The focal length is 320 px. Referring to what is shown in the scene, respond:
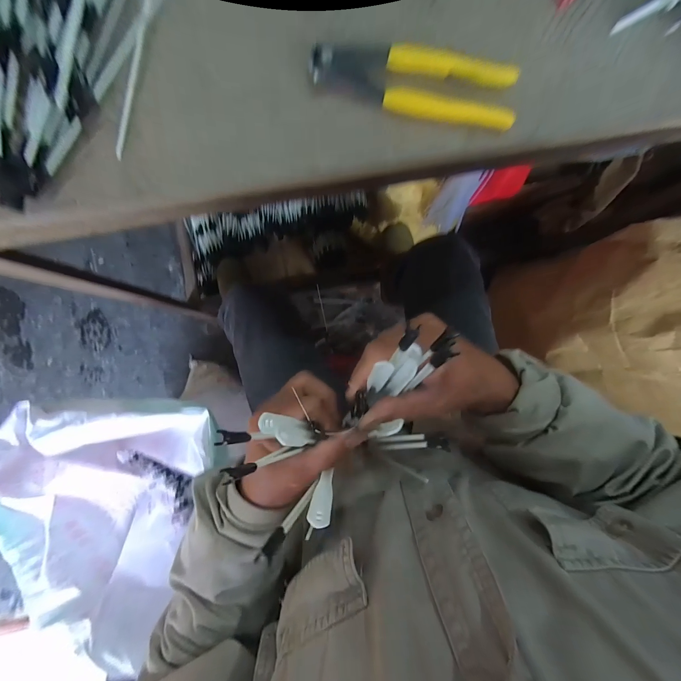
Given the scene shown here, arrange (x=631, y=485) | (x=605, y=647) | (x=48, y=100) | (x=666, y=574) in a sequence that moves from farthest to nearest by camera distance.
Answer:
(x=631, y=485) → (x=48, y=100) → (x=666, y=574) → (x=605, y=647)

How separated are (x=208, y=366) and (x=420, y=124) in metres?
0.935

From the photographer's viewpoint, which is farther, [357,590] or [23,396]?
[23,396]

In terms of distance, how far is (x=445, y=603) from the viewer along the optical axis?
0.513 feet

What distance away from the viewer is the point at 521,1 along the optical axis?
0.896 feet

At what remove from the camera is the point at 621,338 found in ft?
1.993

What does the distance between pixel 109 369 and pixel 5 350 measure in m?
0.326

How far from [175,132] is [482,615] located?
0.354 meters

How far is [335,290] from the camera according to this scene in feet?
3.335

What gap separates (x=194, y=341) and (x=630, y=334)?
3.629 feet

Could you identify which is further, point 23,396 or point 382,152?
point 23,396

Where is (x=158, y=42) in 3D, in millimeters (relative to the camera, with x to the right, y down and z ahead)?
(-137, -225, 238)

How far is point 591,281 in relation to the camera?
673mm

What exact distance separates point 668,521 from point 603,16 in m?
0.403

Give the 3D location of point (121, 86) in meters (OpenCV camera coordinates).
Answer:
(-0.162, -0.188, 0.234)

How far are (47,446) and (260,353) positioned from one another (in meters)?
0.349

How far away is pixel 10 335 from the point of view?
39.71 inches

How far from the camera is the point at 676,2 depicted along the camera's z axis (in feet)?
0.854

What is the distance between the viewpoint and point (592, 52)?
272 millimetres

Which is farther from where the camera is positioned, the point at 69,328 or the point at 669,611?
the point at 69,328

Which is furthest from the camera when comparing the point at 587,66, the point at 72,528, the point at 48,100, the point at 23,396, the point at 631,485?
the point at 23,396

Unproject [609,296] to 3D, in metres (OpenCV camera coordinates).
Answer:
(0.528, -0.085, 0.621)

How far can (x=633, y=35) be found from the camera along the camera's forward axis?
272 millimetres
